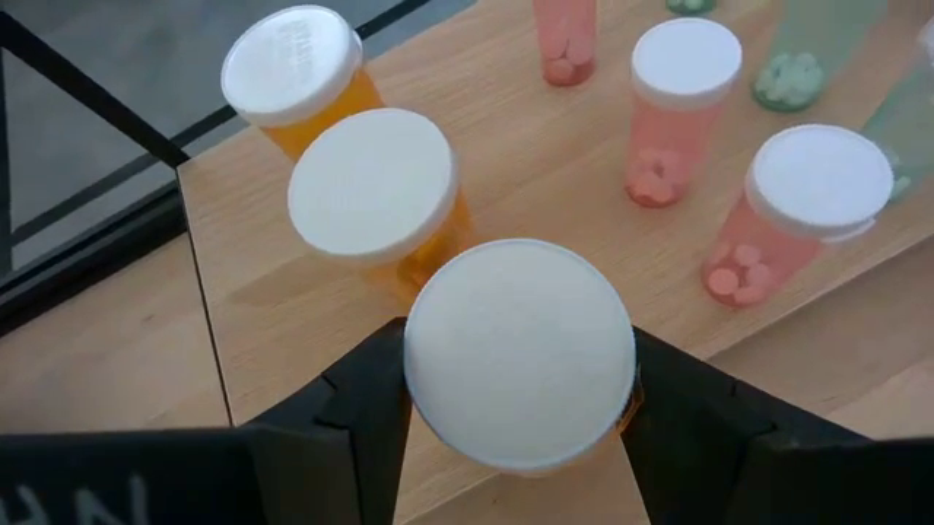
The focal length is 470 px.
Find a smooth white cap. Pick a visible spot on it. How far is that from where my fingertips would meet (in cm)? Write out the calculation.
Where the fingertips would meet: pixel (515, 350), depth ≈ 11.0 cm
Smooth white cap: pixel (294, 60), depth ≈ 14.5 cm
Ahead = object depth - fingertip depth = 14.5 - 11.0 = 3.5 cm
Right of the fingertips ≈ -6.5 cm
Down from the fingertips ≈ -8.3 cm
Distance = √(ahead² + right² + down²) = √(3.5² + (-6.5)² + (-8.3)²) = 11.1 cm
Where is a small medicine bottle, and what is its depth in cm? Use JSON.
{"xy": [819, 177], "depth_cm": 10.1}
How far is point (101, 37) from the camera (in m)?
1.890
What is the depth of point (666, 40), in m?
0.124
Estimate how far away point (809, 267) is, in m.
0.153
